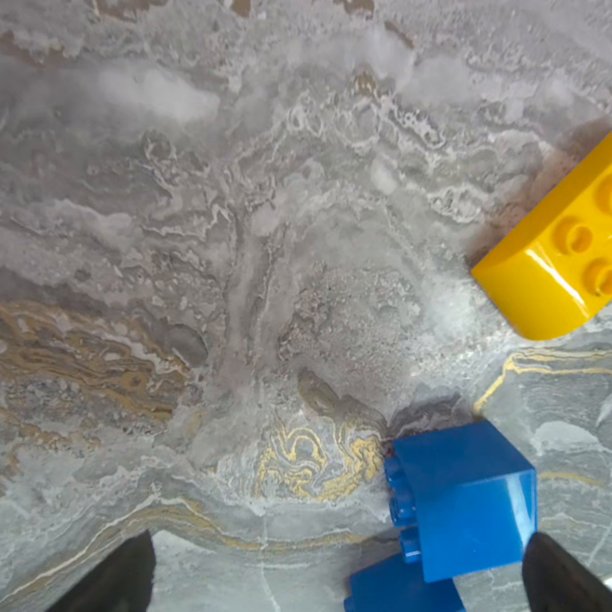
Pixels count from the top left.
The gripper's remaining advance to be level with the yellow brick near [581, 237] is 5.4 centimeters.
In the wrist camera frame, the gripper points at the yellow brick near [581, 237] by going up.
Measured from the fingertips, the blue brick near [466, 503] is 4.9 centimeters away.
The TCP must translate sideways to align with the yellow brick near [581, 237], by 7.4 centimeters right.
